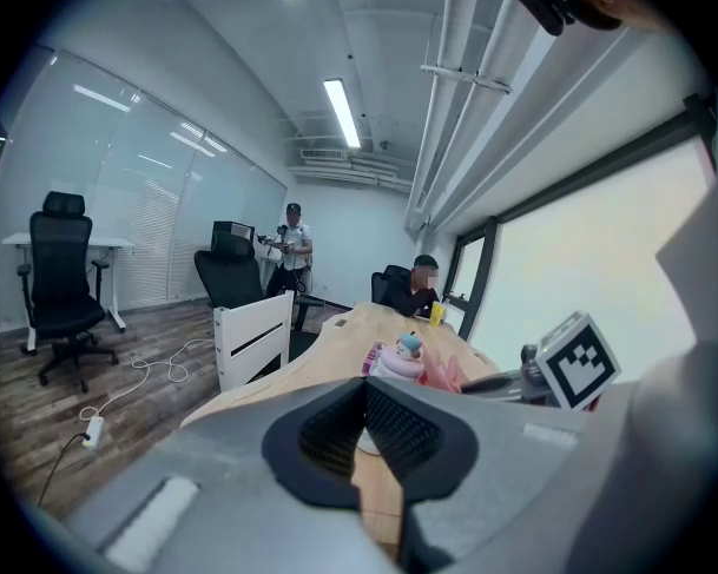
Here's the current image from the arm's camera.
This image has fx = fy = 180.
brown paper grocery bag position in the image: No brown paper grocery bag in view.
the container @ column 401, row 361 depth: 0.21 meters.
